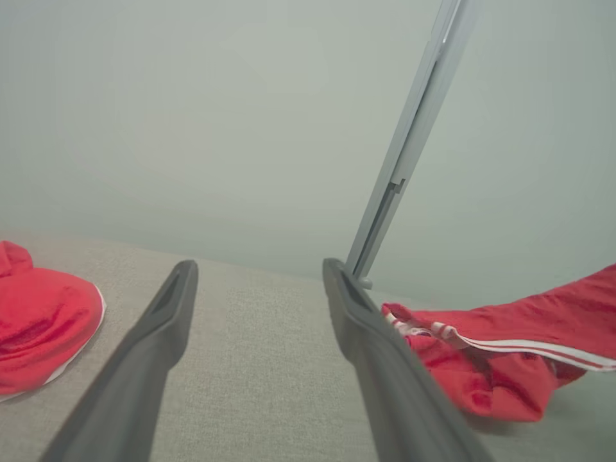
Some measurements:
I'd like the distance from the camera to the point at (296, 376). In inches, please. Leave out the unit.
10.7
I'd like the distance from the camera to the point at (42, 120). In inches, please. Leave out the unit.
21.5
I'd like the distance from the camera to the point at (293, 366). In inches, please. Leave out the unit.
11.1
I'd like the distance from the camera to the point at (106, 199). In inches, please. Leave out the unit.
24.7
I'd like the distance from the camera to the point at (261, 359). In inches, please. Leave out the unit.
10.9
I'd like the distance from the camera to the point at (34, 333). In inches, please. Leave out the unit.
7.7
